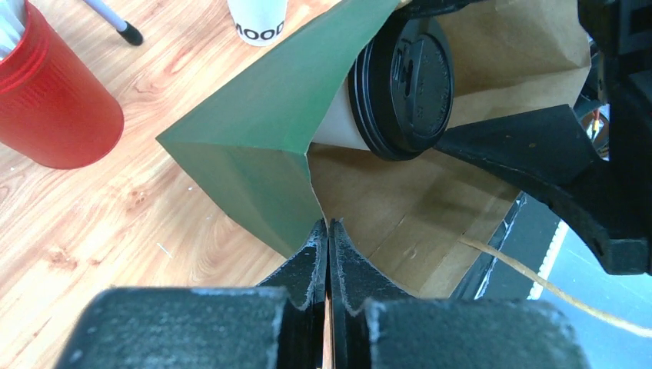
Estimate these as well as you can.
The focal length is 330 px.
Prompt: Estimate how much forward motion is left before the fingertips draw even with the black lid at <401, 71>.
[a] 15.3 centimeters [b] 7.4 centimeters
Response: b

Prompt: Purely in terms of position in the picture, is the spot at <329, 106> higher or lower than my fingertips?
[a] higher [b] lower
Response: a

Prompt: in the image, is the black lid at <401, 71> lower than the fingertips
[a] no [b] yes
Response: a

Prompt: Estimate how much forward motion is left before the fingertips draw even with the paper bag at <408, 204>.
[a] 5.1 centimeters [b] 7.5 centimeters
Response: a

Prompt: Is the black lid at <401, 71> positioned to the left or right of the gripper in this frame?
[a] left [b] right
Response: b

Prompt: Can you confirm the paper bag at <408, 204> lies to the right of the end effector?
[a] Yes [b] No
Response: a

